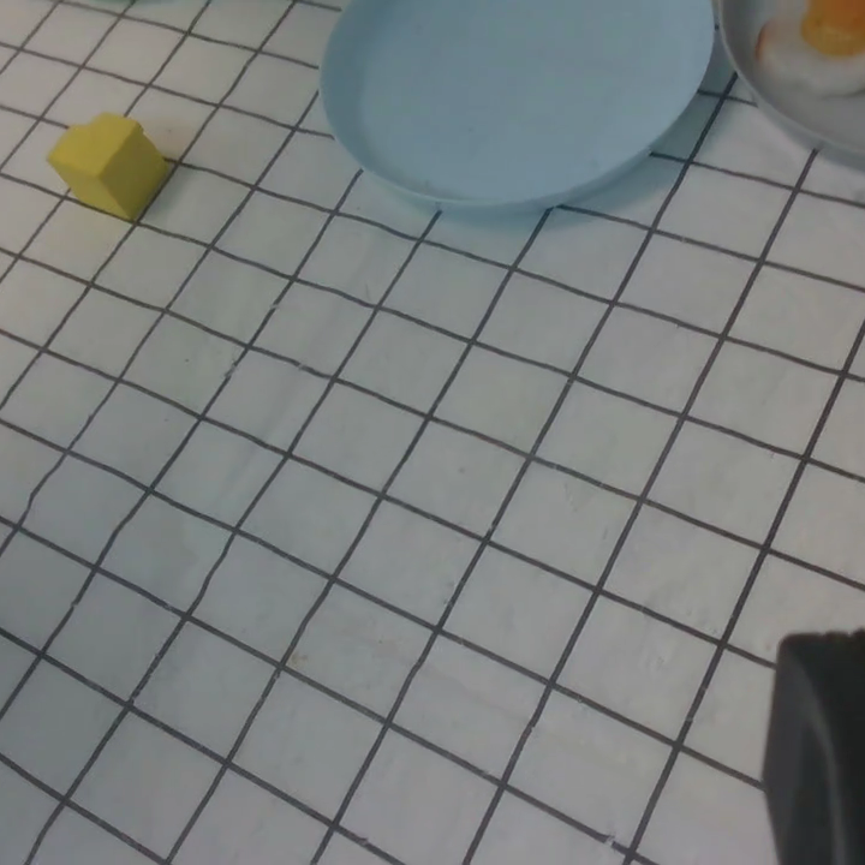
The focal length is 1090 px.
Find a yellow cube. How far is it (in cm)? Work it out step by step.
Pixel: (106, 160)
Edge pixels: (78, 198), (143, 132)
Size in pixels = sqrt((143 - 78)**2 + (198 - 132)**2) = 93 px
True size ~ 4.9 cm
Distance from the camera = focal length * true size / size in pixels = 1090 * 4.9 / 93 = 57.4 cm
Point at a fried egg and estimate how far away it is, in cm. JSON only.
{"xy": [837, 43], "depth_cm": 49.4}
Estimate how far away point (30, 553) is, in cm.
48.4
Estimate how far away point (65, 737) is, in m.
0.44
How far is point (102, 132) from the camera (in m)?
0.54
